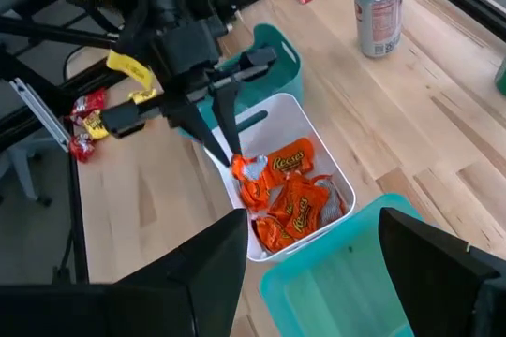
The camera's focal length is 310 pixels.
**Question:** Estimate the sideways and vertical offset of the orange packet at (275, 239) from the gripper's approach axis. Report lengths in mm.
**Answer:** Move the gripper 28 mm to the left and 166 mm down.

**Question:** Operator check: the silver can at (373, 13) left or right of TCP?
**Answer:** Right, as far as I can tell.

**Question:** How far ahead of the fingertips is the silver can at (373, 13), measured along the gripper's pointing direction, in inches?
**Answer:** About 14.5 in along the axis.

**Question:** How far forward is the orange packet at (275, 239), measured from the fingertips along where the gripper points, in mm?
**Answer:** That'd be 238 mm.

